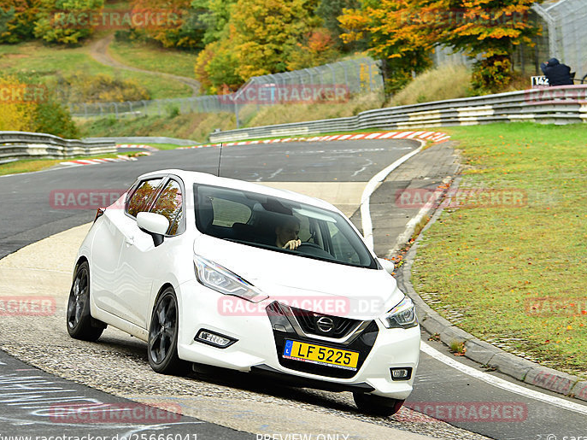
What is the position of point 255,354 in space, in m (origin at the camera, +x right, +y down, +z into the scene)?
(-0.27, 0.96, 6.37)

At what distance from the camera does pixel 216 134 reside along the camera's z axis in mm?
71002

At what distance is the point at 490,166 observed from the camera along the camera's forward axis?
2240cm

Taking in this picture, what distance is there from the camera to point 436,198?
19.3m

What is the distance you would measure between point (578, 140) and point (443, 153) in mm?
3840

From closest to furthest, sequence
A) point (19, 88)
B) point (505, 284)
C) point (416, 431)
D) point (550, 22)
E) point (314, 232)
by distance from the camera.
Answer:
point (416, 431) < point (314, 232) < point (505, 284) < point (550, 22) < point (19, 88)

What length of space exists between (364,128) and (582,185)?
31499 mm

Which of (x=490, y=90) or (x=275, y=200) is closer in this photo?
(x=275, y=200)

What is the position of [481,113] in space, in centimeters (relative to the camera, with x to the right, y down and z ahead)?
(770, -437, 3661)

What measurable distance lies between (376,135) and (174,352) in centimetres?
3423

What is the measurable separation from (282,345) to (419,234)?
993cm

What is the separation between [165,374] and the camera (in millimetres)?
6694

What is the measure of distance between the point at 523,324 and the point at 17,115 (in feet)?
128

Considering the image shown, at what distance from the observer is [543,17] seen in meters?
37.6

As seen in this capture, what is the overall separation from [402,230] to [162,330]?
1017 cm

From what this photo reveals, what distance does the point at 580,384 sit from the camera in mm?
7982

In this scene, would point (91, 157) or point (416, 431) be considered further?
point (91, 157)

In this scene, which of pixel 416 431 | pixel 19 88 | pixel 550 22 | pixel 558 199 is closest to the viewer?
pixel 416 431

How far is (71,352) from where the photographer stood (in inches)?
300

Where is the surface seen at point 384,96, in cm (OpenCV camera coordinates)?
(586, -797, 5794)

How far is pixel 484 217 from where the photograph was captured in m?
16.6

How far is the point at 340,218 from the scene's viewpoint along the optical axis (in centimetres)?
837

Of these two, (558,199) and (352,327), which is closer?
(352,327)
